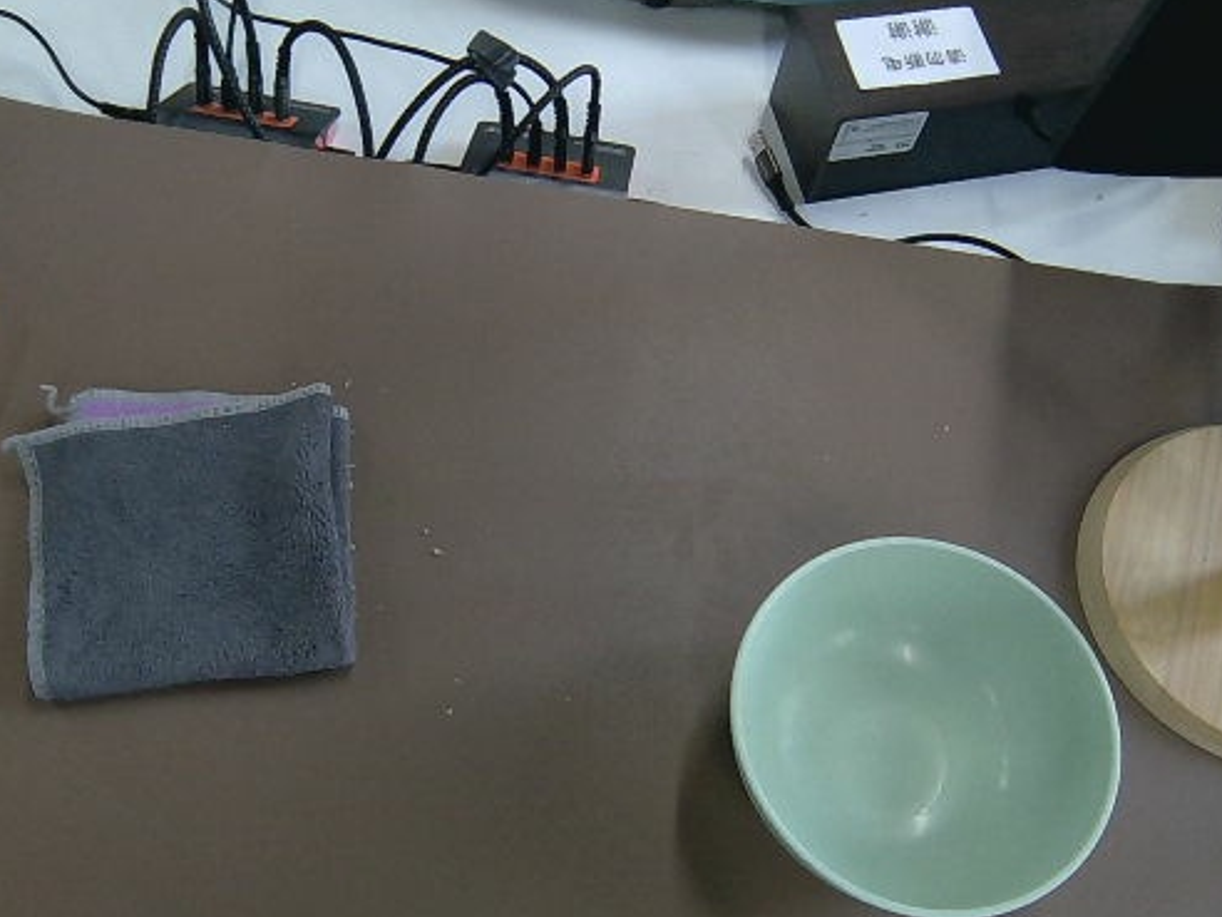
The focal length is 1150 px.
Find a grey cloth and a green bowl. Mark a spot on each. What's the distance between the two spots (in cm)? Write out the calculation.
Grey cloth: at (190, 525), depth ≈ 46.0 cm
Green bowl: at (927, 724), depth ≈ 43.8 cm
Difference in the image plane ≈ 29.8 cm
Depth difference = 46.0 − 43.8 = 2.2 cm
Straight-line distance = √(difference in the image plane² + depth difference²) = √(29.8² + 2.2²) = 29.9 cm
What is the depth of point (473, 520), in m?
0.48
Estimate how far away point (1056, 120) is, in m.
0.64
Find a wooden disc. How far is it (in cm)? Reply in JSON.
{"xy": [1198, 500], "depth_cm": 47.9}
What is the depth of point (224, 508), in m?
0.46
